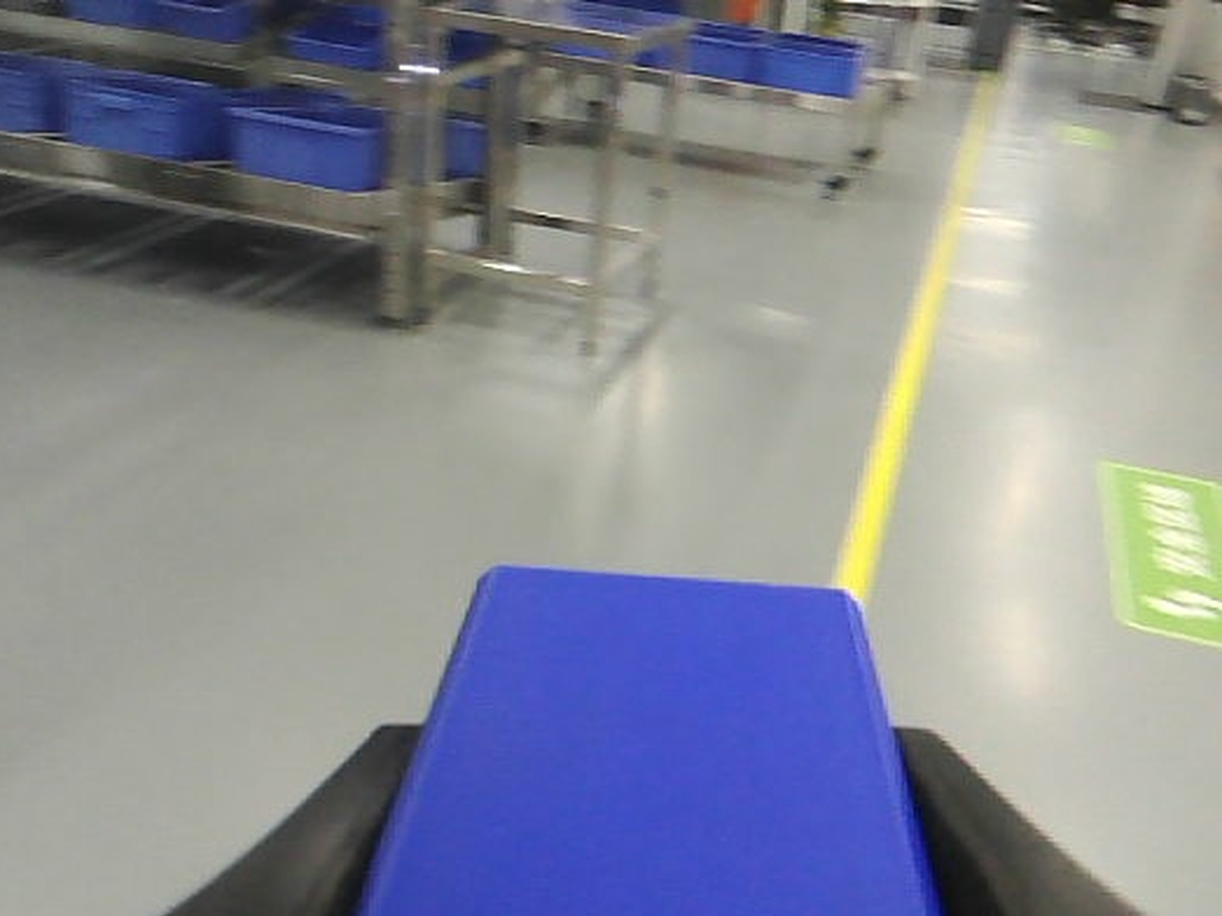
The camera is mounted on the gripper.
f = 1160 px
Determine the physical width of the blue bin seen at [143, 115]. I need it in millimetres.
196 millimetres
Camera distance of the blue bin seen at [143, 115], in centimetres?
284.4 centimetres
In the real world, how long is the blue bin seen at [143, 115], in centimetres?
37.2 centimetres
